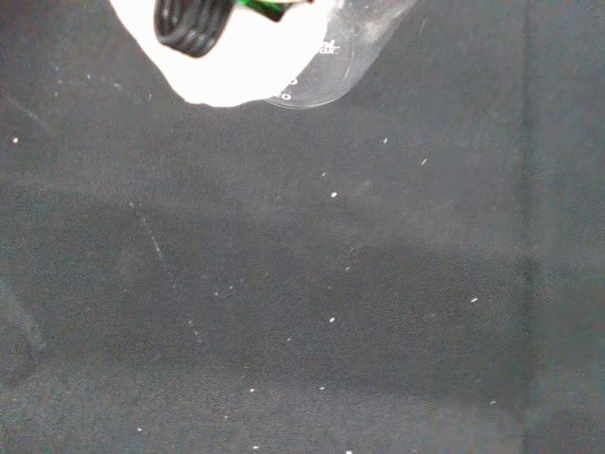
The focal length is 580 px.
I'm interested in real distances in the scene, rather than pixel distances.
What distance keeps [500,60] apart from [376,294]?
0.128 meters

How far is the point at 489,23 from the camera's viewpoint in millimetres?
276

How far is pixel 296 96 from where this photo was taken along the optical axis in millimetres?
245

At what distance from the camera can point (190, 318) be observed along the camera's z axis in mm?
221

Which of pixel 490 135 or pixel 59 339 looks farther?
pixel 490 135

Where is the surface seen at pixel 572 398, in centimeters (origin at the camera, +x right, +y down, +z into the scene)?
(11.2, 7.2, 24.4)

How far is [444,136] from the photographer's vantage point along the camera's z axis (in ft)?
0.850

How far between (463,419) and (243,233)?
0.380 ft

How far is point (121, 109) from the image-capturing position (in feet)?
0.764

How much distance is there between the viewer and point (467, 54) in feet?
0.887

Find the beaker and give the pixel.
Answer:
(345, 57)

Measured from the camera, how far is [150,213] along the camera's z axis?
0.227 m

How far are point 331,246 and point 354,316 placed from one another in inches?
1.18

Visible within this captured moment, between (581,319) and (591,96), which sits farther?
(591,96)

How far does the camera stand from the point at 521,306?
9.80 inches

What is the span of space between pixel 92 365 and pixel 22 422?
0.029 meters

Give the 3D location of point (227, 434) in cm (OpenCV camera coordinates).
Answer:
(-2.9, 7.7, 21.5)

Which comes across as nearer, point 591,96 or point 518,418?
point 518,418
